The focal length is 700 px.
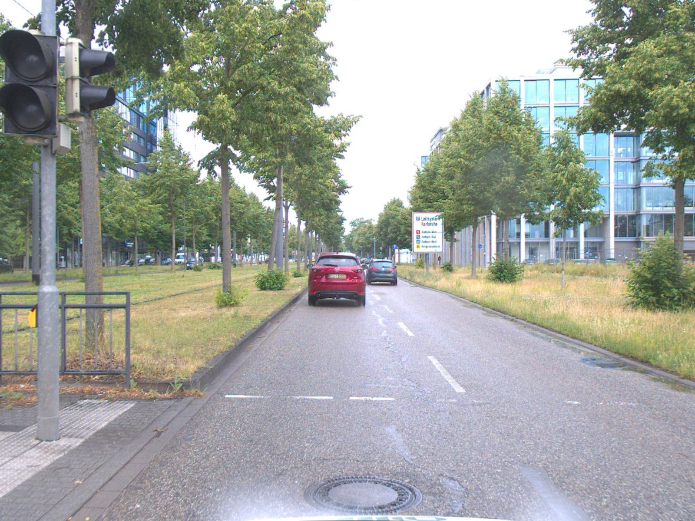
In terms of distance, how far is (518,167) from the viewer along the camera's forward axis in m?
37.1

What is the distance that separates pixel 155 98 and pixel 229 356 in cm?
778

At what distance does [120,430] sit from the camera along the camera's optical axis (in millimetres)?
6101

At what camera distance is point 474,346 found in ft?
40.8

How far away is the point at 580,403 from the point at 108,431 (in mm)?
4760

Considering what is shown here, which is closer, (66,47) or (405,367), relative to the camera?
(66,47)

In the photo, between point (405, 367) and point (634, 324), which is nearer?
point (405, 367)

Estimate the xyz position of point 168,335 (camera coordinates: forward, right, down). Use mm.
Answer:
(11486, -2919, 1172)

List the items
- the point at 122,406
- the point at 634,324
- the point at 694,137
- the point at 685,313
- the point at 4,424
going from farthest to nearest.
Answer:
the point at 694,137
the point at 685,313
the point at 634,324
the point at 122,406
the point at 4,424

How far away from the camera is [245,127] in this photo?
56.0ft

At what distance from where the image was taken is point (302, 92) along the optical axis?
17482mm

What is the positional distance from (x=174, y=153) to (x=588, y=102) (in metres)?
45.1

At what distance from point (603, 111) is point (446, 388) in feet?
39.4

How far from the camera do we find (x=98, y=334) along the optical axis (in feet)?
26.4

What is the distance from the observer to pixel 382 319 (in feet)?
57.6

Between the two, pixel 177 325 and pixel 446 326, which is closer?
pixel 177 325

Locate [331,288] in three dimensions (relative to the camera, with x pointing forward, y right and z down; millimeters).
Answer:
(21127, -476, 796)

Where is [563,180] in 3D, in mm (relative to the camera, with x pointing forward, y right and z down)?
(27257, 8412, -2959)

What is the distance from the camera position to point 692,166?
52.5 ft

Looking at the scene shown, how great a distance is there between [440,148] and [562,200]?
30815mm

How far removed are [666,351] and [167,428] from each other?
7561 mm

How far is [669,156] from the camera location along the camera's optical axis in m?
18.6

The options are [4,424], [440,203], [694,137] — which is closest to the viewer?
[4,424]
